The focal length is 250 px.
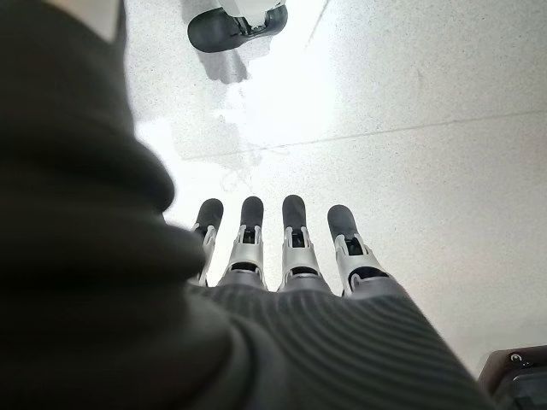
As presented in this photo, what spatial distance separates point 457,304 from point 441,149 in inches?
18.70

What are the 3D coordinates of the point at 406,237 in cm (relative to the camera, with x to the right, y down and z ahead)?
(38.5, 7.6, 63.7)

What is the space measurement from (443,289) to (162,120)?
84.2 centimetres

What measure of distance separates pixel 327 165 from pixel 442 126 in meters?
0.23

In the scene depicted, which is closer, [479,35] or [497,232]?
[479,35]

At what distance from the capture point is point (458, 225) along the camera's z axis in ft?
1.99

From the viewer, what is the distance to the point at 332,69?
48.8 cm

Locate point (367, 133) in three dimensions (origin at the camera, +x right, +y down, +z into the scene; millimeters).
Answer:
(242, -155, 534)

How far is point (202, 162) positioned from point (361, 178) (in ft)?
1.21

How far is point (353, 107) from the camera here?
1.686 feet

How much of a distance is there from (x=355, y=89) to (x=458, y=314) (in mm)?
713

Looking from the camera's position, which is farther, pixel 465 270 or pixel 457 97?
pixel 465 270

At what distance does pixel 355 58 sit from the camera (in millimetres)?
475

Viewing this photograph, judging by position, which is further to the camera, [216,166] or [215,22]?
[216,166]

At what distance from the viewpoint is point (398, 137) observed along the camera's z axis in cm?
53.0

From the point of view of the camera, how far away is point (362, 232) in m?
0.64

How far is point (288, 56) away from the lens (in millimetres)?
486

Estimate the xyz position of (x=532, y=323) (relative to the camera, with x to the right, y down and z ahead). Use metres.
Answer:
(0.830, 0.343, 0.723)

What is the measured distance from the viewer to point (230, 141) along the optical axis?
56.8 cm

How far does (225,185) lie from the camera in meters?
0.62

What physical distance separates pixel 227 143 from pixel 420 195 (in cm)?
45.4
